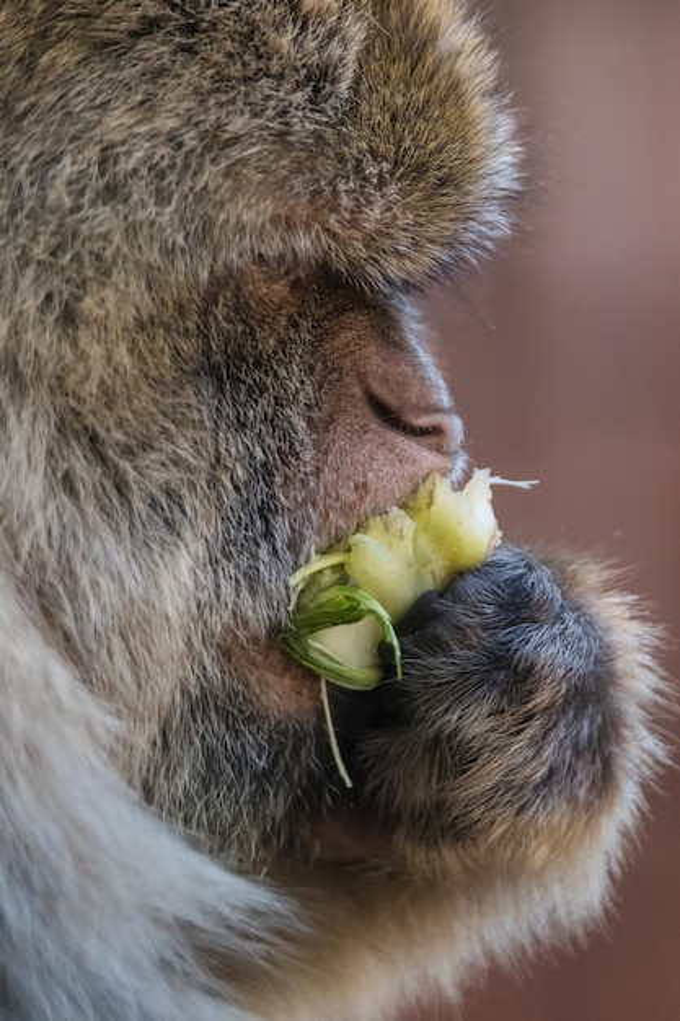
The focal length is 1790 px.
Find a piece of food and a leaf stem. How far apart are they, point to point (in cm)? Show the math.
Piece of food: pixel (384, 583), depth ≈ 34.7 cm
Leaf stem: pixel (335, 738), depth ≈ 35.2 cm
Difference across the image ≈ 3.2 cm
Depth difference = 35.2 - 34.7 = 0.5 cm
Total distance = √(difference across the image² + depth difference²) = √(3.2² + 0.5²) = 3.2 cm
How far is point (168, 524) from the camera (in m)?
0.33
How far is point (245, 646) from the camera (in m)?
0.34
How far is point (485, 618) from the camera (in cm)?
35.7
